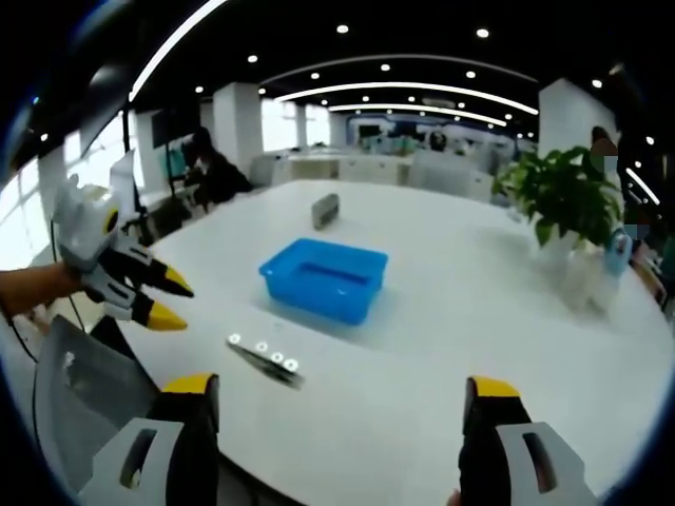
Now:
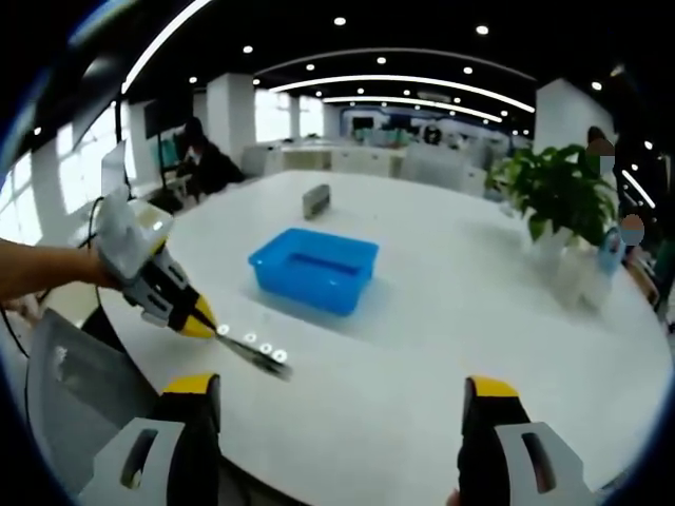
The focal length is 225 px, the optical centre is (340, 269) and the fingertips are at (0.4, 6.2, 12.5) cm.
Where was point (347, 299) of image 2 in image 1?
[357, 309]
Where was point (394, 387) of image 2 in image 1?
[402, 394]
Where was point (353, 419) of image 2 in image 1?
[362, 425]
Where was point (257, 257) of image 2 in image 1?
[268, 267]
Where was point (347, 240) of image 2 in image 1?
[356, 250]
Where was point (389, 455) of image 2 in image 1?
[395, 461]
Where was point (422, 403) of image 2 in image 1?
[428, 408]
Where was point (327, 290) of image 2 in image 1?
[337, 299]
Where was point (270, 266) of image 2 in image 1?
[280, 276]
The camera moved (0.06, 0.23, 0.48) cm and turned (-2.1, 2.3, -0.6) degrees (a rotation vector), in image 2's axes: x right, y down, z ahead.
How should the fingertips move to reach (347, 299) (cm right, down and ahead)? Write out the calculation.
In image 1: (357, 309)
Lens distortion: small
With the camera's turn undone = (357, 309) rotated by (2.1, -2.3, 0.6) degrees = (347, 301)
Disparity in y = 301 − 299 = 2 px, too small to triangulate
Depth by eye ≈ 27.6 cm
Right of the camera = (x − centre x) × depth ÷ focal length = (347 − 340) × 27.6 ÷ 225 = 0.9 cm
Down from the camera = (y − centre y) × depth ÷ focal length = (299 − 269) × 27.6 ÷ 225 = 3.7 cm
Offset = (right, down, depth) − fingertips = (0.9, 3.7, 27.6) − (0.4, 6.2, 12.5) = (0.5, -2.5, 15.1) cm
Between the fingers? no
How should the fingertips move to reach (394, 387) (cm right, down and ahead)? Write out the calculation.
In image 1: (402, 394)
Lens distortion: too large to triangulate
Depth by eye ≈ 21.0 cm
Right of the camera ≈ 5.8 cm
Down from the camera ≈ 12.5 cm
Offset = (right, down, depth) − fingertips = (5.8, 12.5, 21.0) − (0.4, 6.2, 12.5) = (5.4, 6.3, 8.5) cm
Between the fingers? no
